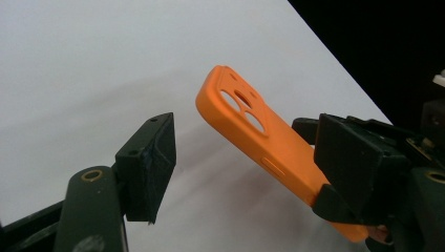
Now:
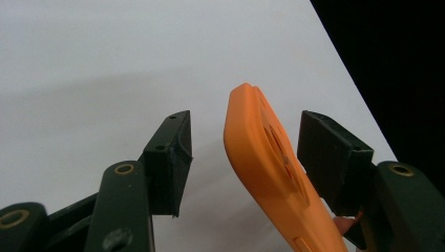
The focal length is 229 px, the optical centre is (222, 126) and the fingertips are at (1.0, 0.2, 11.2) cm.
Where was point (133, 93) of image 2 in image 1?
[130, 104]
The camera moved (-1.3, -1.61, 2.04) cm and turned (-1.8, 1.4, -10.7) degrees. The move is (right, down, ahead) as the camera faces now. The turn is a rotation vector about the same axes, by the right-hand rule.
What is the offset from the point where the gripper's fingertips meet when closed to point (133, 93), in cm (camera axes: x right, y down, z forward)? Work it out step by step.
Same point in image 1: (130, 104)
Lens distortion: small
Corrected for the turn = (130, 104) rotated by (1.8, -1.4, 10.7) degrees = (129, 79)
Parallax in y = 79 - 93 = -14 px
Pixels from centre = 79 - 126 = -47 px
Depth = (focal length · move down - pixels from centre · move ahead) / parallax = (229 · (-1.61) - (-47) · 2.04) / (-14) = (-368.69 - (-95.88)) / (-14) = -272.81 / (-14) = 19.5 cm
Right of the camera = (x - centre x) · depth / focal length = (133 - 222) · 19.5 / 229 = -7.6 cm
Down from the camera = (y - centre y) · depth / focal length = (93 - 126) · 19.5 / 229 = -2.8 cm
From the fingertips = (right, down, depth) - fingertips = (-7.6, -2.8, 19.5) - (1.0, 0.2, 11.2) = (-8.6, -3.0, 8.3) cm
Between the fingers? no
